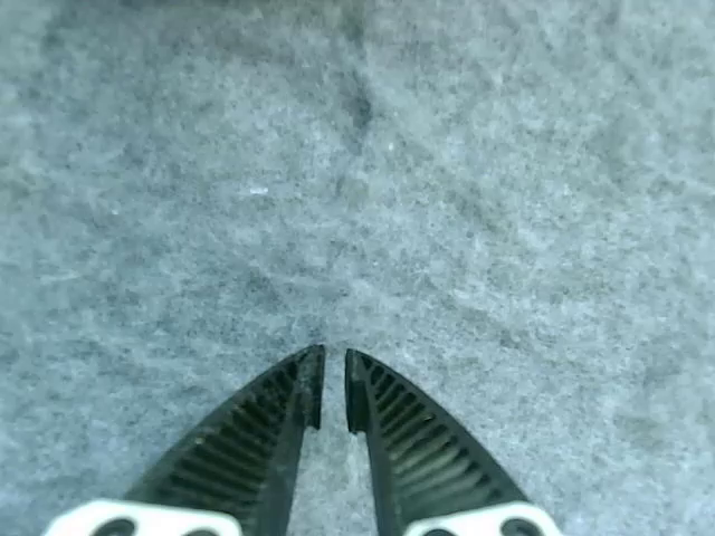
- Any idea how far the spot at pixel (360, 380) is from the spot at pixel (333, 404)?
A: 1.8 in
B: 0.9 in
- B
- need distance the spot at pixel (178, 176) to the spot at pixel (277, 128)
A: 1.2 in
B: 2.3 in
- A
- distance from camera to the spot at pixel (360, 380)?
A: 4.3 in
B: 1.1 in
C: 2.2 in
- A
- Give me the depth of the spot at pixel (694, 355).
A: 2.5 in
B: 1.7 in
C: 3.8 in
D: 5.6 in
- D
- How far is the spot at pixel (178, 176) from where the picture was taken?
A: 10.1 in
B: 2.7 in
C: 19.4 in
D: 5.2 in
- D
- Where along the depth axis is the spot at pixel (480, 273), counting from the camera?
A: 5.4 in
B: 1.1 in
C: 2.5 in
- A
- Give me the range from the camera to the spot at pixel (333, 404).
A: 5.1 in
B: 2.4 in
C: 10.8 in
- A
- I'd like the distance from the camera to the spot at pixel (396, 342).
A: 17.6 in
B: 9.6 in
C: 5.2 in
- C
